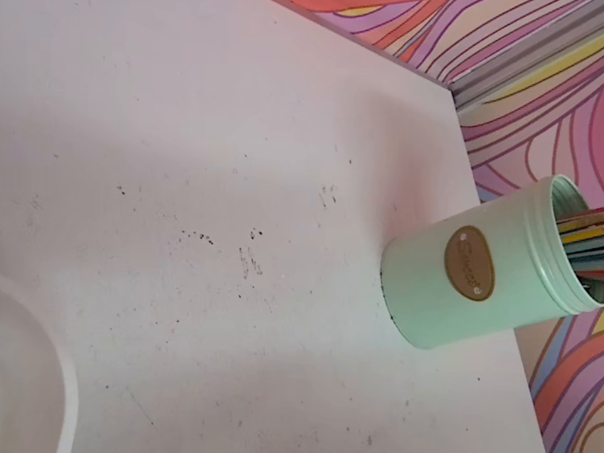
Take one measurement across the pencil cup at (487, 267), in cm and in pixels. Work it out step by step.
Real size: about 15.3 cm
Opposite edges: (384, 297), (562, 246)
Size in the image = sqrt((562 - 384)^2 + (297 - 246)^2) = 185 px
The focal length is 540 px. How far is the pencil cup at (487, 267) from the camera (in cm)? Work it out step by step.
Depth = focal length * real size / size in the image = 540 * 15.3 / 185 = 44.7 cm
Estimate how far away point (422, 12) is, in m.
0.62
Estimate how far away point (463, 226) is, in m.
0.45
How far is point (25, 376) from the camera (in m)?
0.25
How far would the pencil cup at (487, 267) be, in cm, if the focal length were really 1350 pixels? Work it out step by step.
Depth = focal length * real size / size in the image = 1350 * 15.3 / 185 = 111.6 cm
